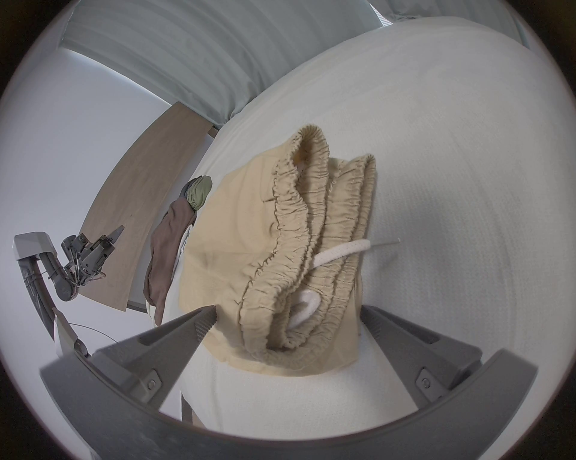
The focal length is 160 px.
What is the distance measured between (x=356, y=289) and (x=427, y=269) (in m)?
0.04

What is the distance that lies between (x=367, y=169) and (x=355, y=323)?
10.6cm

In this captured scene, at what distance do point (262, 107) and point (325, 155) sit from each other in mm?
625

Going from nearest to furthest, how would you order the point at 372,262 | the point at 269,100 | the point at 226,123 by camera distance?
the point at 372,262, the point at 269,100, the point at 226,123

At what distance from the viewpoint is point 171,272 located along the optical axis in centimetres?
37.2

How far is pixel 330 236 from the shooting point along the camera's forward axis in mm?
101

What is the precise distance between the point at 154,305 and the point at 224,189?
0.54 meters

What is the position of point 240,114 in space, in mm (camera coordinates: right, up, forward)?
(-322, 799, 890)

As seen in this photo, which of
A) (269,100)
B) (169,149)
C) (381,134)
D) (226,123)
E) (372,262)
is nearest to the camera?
(372,262)

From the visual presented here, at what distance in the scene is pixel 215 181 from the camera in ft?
1.44

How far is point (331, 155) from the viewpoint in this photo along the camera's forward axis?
0.16 metres

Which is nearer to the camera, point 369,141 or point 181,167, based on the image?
point 369,141

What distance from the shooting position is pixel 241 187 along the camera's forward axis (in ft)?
0.61

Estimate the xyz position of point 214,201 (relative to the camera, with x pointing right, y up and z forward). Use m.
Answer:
(-0.115, 0.046, 0.230)

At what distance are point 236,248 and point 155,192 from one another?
1004 millimetres

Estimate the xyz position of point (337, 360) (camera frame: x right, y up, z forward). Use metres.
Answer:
(0.031, -0.079, 0.075)

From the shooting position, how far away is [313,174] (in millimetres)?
108

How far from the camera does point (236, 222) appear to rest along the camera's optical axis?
173mm

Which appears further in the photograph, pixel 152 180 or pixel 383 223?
pixel 152 180

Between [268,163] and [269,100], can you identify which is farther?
[269,100]

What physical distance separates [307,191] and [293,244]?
0.128 feet

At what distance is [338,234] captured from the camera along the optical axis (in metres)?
0.10

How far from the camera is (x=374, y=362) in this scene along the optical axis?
6.6 centimetres
